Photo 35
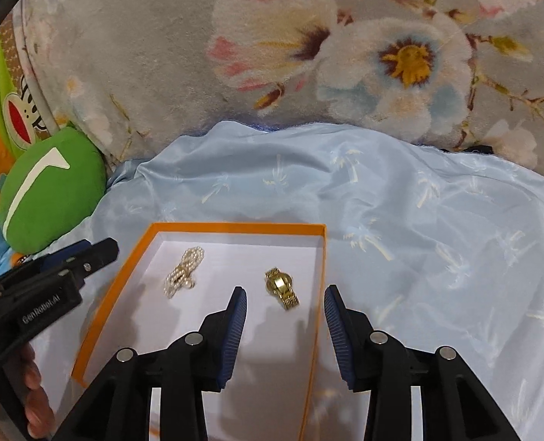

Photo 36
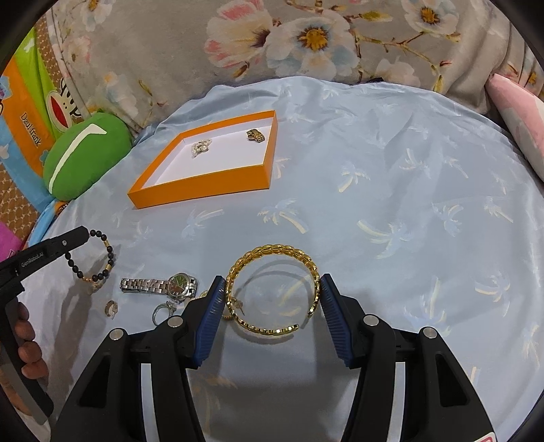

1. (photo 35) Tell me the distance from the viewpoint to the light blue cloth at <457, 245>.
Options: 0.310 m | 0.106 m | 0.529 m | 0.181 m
0.181 m
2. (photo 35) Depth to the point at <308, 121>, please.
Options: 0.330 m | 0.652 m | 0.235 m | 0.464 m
0.330 m
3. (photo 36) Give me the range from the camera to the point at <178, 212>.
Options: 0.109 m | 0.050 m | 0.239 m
0.239 m
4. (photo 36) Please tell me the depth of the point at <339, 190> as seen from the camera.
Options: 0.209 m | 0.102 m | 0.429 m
0.209 m
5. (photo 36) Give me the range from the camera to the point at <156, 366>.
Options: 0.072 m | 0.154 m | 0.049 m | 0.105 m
0.049 m
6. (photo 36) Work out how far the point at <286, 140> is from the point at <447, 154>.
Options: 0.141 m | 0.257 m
0.257 m
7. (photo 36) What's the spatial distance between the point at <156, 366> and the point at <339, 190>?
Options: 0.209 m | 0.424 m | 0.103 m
0.209 m
